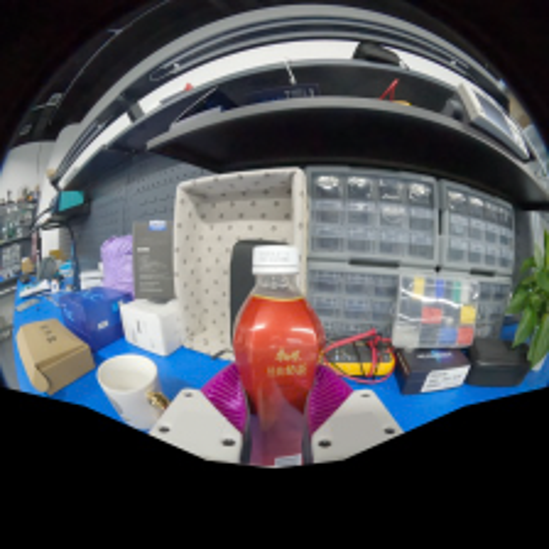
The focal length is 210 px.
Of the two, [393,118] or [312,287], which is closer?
[393,118]

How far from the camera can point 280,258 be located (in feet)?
0.355

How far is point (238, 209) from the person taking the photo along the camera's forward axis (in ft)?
1.378

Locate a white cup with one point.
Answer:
[128,386]

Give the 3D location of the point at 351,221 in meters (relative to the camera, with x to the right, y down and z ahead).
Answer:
(0.142, -0.096, 0.377)

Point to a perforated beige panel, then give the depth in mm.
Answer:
(226,234), 437 mm

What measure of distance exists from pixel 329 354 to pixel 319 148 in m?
0.432

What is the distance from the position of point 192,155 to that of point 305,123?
29.5 cm

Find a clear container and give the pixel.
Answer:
(435, 314)

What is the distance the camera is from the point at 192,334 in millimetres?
439

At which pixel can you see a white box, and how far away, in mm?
[153,324], 372 mm

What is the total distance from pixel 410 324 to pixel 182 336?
45.2 centimetres

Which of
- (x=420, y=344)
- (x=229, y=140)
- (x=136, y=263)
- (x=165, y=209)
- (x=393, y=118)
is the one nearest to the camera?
(x=393, y=118)

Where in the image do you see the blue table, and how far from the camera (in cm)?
(187,368), 35.2 cm

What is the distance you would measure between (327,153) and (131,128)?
27.66 inches

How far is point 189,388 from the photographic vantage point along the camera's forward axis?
294 mm

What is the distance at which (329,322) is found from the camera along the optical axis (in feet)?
1.386

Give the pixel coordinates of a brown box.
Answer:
(50, 356)

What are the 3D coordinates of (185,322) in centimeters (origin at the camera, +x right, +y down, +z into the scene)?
(-19.1, 10.3, 41.5)

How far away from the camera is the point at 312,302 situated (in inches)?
16.76

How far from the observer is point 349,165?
1.631 ft

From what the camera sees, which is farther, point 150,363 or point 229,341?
point 229,341

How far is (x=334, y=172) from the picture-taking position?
366mm
